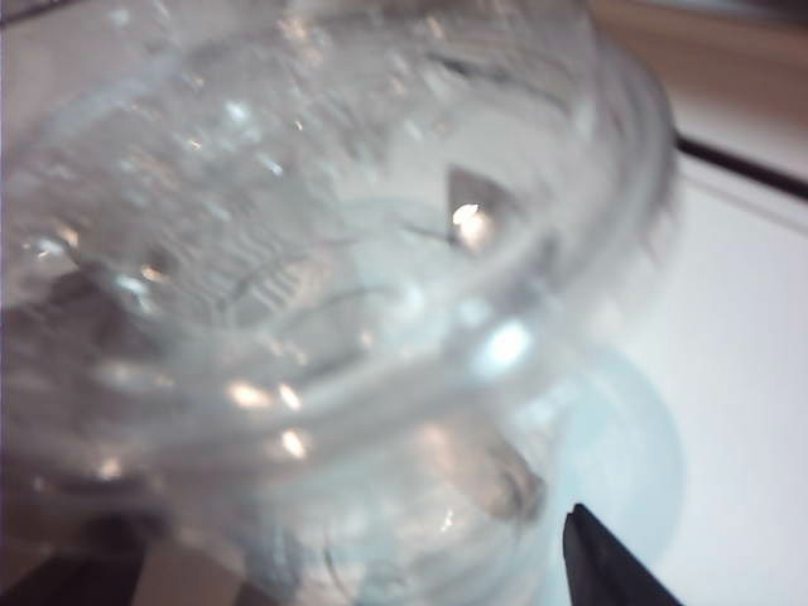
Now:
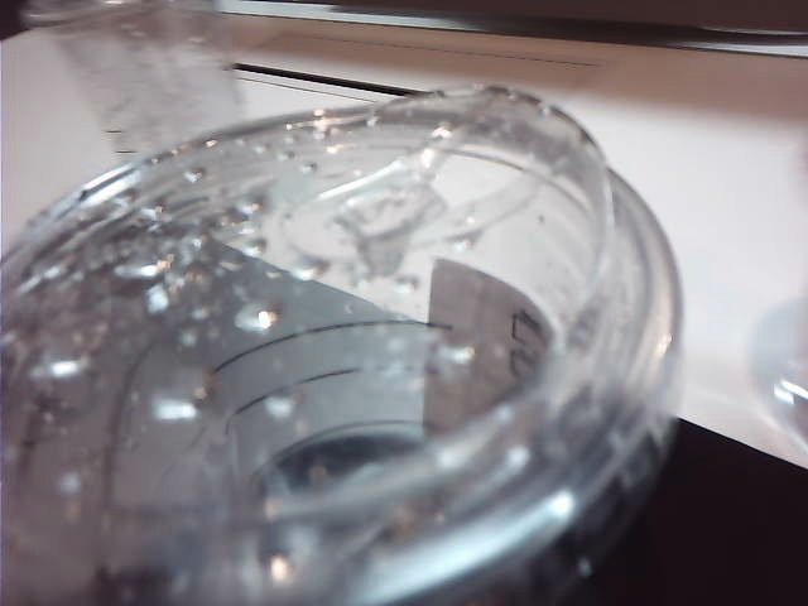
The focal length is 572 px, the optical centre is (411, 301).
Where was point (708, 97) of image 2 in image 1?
out of view
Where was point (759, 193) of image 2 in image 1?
out of view
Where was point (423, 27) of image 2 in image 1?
out of view
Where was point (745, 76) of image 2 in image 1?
out of view
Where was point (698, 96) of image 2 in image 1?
out of view
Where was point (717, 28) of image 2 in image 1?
out of view
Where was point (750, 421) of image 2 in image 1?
out of view
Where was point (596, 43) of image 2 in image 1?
out of view
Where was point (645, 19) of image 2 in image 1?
out of view
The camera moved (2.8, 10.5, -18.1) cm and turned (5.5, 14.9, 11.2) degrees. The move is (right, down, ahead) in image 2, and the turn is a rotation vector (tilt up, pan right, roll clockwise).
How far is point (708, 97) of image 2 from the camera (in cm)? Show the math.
Same point in image 1: out of view, so can't triangulate
Depth by eye: about 38.8 cm
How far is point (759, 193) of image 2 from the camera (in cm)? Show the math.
Same point in image 1: out of view, so can't triangulate
Depth by eye: about 30.6 cm
